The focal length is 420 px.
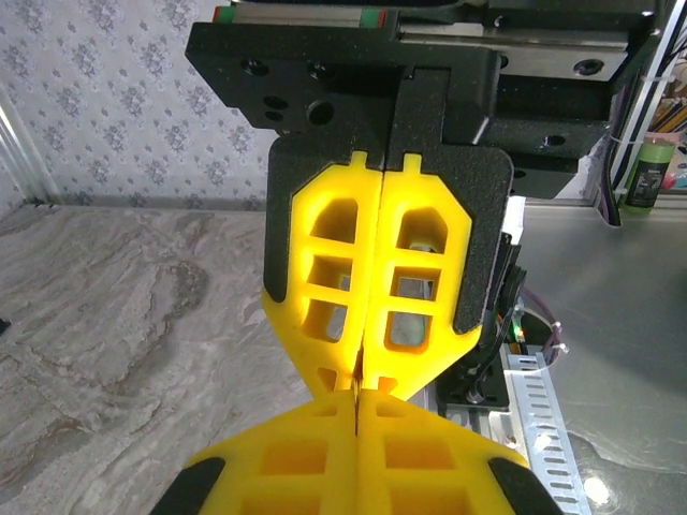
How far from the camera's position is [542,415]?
404 millimetres

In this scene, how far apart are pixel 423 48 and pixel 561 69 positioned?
0.111 ft

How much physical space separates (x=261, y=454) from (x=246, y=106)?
0.090 meters

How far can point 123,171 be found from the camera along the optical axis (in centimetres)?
78.5

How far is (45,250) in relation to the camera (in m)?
0.646

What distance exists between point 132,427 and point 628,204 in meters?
0.748

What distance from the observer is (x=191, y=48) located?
0.096 meters

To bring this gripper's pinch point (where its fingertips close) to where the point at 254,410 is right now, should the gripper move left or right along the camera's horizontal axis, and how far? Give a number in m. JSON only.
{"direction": "left", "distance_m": 0.095}

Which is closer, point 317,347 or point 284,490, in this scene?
point 284,490

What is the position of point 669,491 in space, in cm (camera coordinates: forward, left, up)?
(34.6, -26.6, -19.4)

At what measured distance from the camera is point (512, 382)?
43.5 centimetres

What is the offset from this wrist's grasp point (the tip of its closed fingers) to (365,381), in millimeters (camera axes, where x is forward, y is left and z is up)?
(5, -3, 6)

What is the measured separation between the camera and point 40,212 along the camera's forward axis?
29.02 inches

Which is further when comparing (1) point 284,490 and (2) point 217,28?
(2) point 217,28

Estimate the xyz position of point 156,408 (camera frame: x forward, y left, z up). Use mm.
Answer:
(423, 195, -152)

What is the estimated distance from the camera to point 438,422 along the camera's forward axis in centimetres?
7.5

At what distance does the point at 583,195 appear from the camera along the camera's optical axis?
0.700 m

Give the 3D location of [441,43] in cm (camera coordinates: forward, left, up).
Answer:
(9.4, -2.1, 4.8)

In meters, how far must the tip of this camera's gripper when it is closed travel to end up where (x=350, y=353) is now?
0.014

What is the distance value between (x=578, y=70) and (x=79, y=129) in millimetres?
855

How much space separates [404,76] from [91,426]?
0.463 meters

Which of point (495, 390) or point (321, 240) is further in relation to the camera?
point (495, 390)

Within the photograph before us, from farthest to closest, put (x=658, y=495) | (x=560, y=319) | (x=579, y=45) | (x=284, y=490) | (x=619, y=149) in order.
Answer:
(x=619, y=149)
(x=560, y=319)
(x=658, y=495)
(x=579, y=45)
(x=284, y=490)

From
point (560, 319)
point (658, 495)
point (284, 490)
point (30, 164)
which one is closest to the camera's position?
point (284, 490)

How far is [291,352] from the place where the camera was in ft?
0.331

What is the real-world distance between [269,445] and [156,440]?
0.394m

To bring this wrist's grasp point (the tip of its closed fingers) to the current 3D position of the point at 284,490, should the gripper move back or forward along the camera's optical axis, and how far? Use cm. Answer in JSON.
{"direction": "back", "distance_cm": 3.4}
